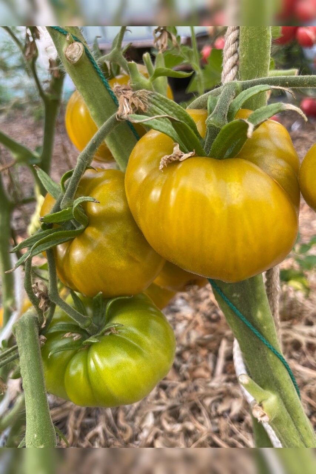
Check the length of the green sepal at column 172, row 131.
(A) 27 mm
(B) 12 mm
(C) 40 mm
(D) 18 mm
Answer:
C
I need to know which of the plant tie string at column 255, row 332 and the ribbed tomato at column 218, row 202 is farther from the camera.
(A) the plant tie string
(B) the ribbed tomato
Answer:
A
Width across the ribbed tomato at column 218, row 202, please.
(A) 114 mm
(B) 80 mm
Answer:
B
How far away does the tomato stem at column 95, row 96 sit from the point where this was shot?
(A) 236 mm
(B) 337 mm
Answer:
B
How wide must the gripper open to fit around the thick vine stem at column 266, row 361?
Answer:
22 mm
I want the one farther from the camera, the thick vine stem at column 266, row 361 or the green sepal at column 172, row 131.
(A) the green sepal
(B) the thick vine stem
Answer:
B
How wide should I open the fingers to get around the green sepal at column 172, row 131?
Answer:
9 mm
